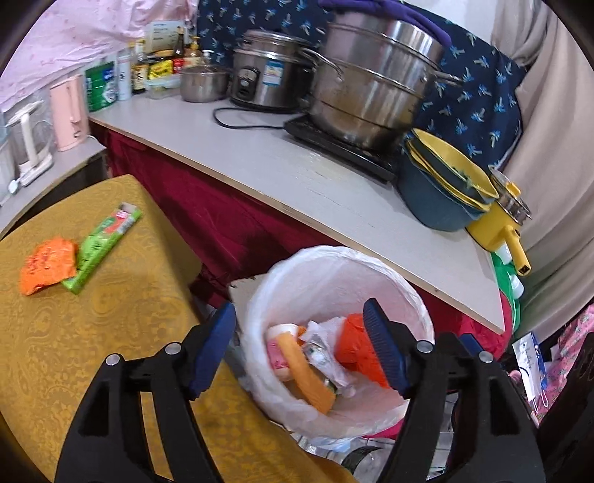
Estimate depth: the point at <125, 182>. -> About 13.3in
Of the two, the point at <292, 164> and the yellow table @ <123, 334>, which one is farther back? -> The point at <292, 164>
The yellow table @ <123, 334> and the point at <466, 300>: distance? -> About 19.9in
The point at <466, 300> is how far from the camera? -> About 12.2in
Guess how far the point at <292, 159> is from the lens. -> About 17.6in
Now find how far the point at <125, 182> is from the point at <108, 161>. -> About 21.5in
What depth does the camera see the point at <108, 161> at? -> About 24.8in
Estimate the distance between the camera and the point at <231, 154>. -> About 16.1in
